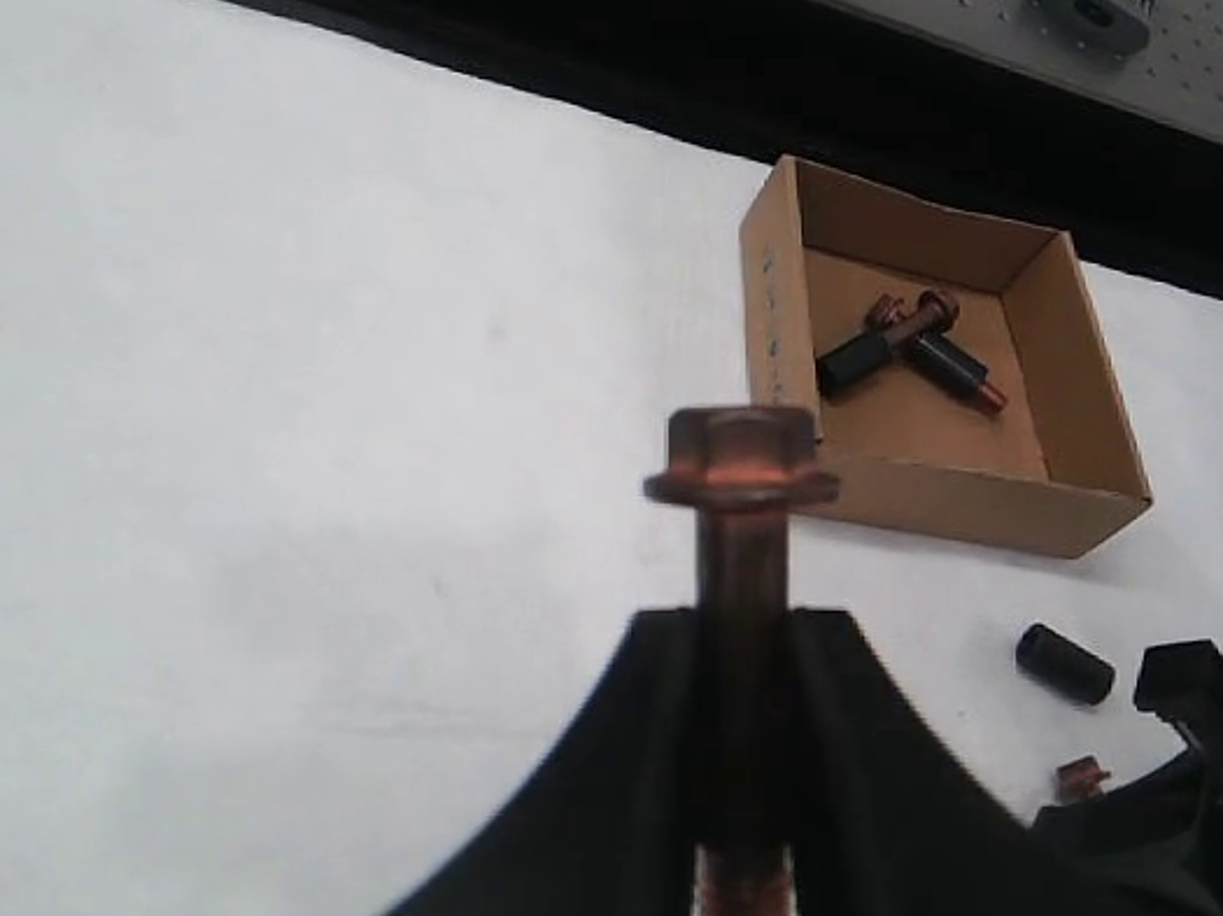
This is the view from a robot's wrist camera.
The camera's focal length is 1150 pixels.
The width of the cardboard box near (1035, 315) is 156mm.
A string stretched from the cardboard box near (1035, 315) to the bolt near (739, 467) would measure 446mm.
